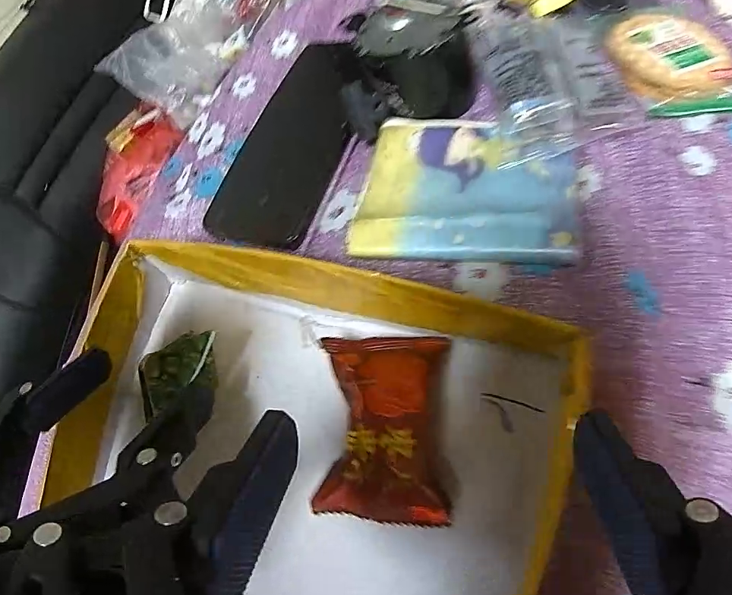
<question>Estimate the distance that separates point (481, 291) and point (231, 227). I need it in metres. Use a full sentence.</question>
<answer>The segment joining point (481, 291) and point (231, 227) has a length of 0.146 meters.</answer>
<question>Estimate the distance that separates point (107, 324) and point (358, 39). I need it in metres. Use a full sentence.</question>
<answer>The segment joining point (107, 324) and point (358, 39) has a length of 0.203 meters.</answer>
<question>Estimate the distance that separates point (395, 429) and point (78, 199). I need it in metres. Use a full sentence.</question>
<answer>The segment joining point (395, 429) and point (78, 199) has a length of 0.985 meters.</answer>
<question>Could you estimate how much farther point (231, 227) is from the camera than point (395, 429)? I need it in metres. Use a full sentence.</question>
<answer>Point (231, 227) is more remote from the camera than point (395, 429) by 0.093 meters.</answer>
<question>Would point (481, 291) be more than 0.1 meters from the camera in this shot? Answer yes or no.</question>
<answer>yes</answer>
